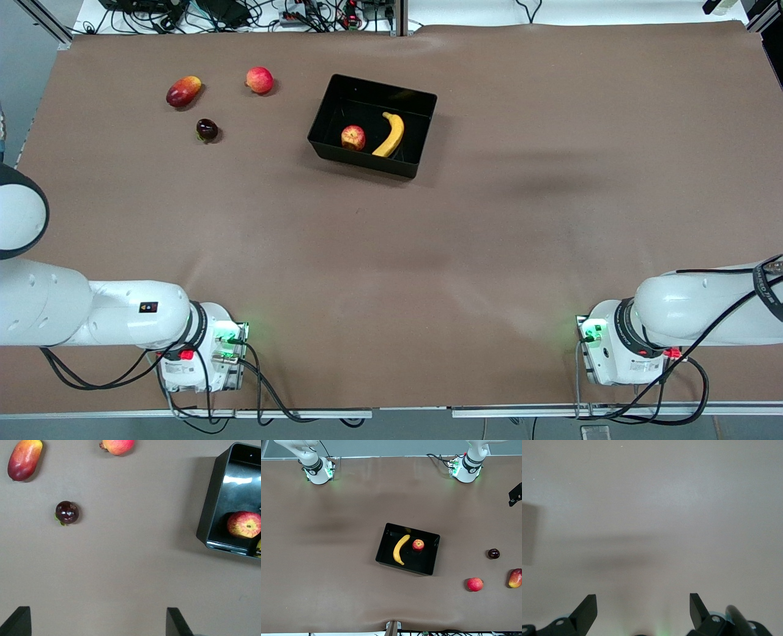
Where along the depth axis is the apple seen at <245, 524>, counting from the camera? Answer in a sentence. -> The camera is separated from the apple seen at <245, 524> by 574 mm.
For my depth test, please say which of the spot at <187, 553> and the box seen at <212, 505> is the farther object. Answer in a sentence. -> Comparing how far the spot at <187, 553> and the box seen at <212, 505> are from the camera, the farther is the spot at <187, 553>.
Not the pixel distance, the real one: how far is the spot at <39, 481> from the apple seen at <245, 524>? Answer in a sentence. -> The vector from the spot at <39, 481> to the apple seen at <245, 524> has a length of 538 mm.
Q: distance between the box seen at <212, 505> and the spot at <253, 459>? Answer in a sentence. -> The vector from the box seen at <212, 505> to the spot at <253, 459> has a length of 171 mm.
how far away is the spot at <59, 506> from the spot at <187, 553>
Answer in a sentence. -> The spot at <59, 506> lies at a distance from the spot at <187, 553> of about 366 mm.
